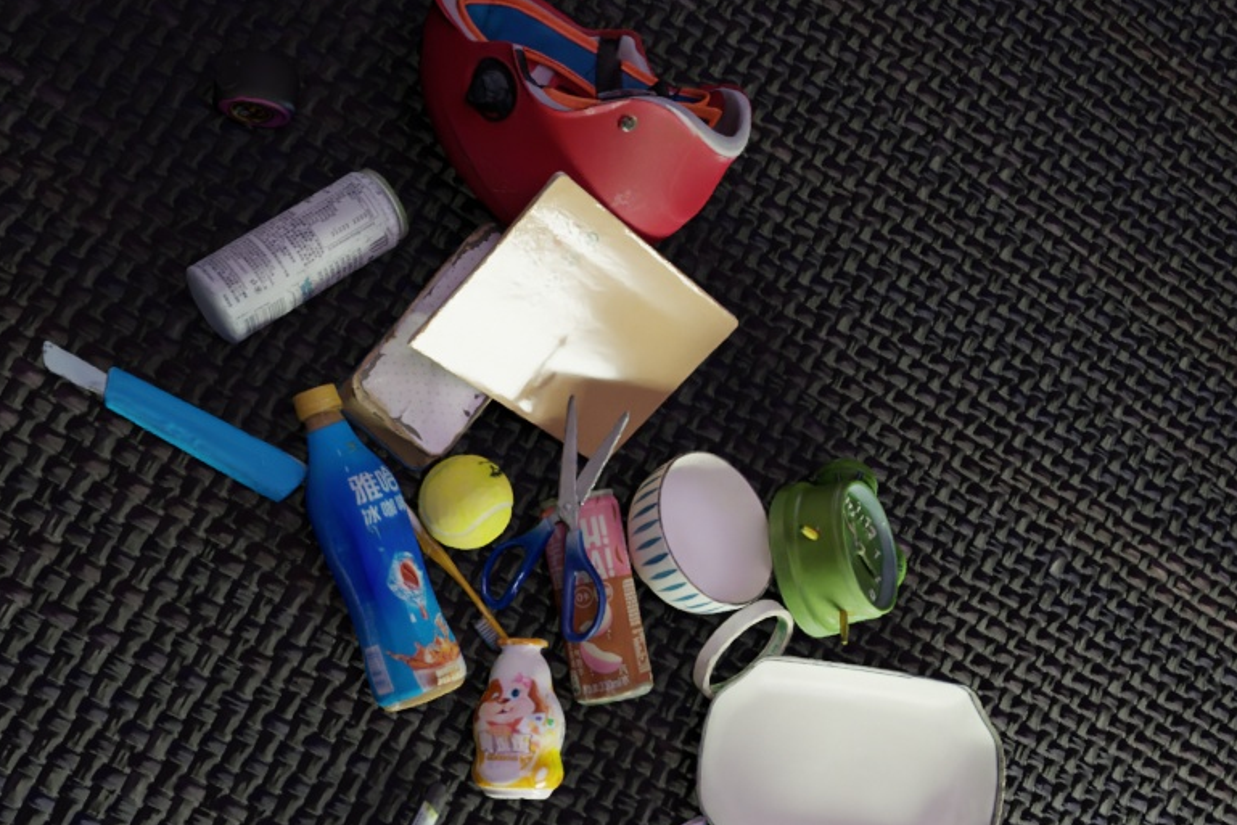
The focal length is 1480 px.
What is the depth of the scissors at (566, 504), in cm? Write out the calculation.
Opposite edges: (574, 399), (488, 605)
Physical size across the line of sight ≈ 15.3 cm
Size in pixels = √((574 − 488)² + (605 − 399)²) = 223 px
Depth = focal length × physical size / size in pixels = 1480 × 15.3 / 223 = 101.5 cm
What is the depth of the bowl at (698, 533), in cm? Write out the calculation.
Opposite edges: (698, 452), (698, 614)
Physical size across the line of sight ≈ 11.7 cm
Size in pixels = 614 − 452 = 162 px
Depth = focal length × physical size / size in pixels = 1480 × 11.7 / 162 = 106.9 cm
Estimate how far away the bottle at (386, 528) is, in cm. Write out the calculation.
Opposite edges: (316, 386), (429, 702)
Physical size across the line of sight ≈ 22.4 cm
Size in pixels = √((429 − 316)² + (702 − 386)²) = 336 px
Depth = focal length × physical size / size in pixels = 1480 × 22.4 / 336 = 98.7 cm
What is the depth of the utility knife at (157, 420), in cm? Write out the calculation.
Opposite edges: (43, 357), (300, 486)
Physical size across the line of sight ≈ 18.9 cm
Size in pixels = √((300 − 43)² + (486 − 357)²) = 288 px
Depth = focal length × physical size / size in pixels = 1480 × 18.9 / 288 = 97.1 cm
